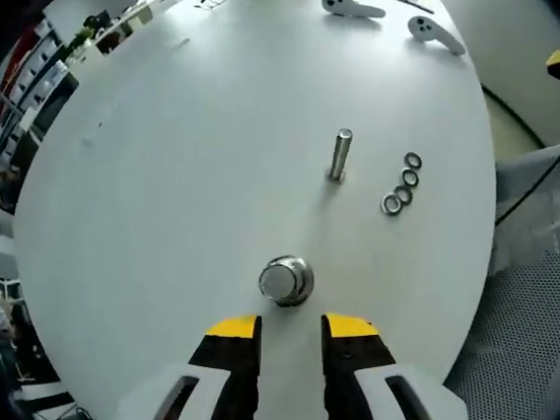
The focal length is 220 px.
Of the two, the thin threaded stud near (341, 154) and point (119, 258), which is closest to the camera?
thin threaded stud near (341, 154)

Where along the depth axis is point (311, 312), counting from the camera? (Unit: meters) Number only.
0.147

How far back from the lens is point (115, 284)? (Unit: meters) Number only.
0.173

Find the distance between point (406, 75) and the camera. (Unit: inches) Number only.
8.5

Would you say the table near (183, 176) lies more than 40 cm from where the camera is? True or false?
false

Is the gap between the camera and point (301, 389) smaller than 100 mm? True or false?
false

